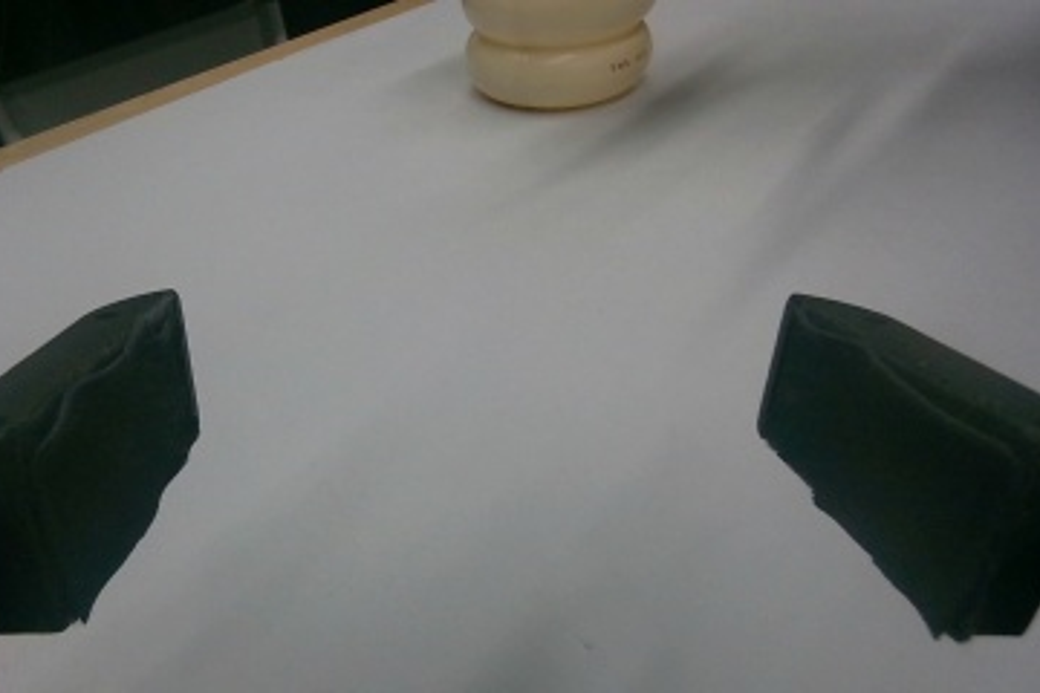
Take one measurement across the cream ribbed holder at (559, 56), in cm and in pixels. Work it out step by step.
True size ≈ 9.8 cm
Edges: (466, 54), (648, 54)
Size in pixels = 648 - 466 = 182 px
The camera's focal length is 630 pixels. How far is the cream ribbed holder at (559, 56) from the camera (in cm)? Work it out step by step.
Distance = focal length · true size / size in pixels = 630 · 9.8 / 182 = 33.9 cm
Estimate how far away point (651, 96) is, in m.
0.350
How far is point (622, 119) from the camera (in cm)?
33.0
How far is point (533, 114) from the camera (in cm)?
34.9
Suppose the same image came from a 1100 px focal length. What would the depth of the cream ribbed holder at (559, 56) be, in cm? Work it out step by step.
Distance = focal length · true size / size in pixels = 1100 · 9.8 / 182 = 59.2 cm
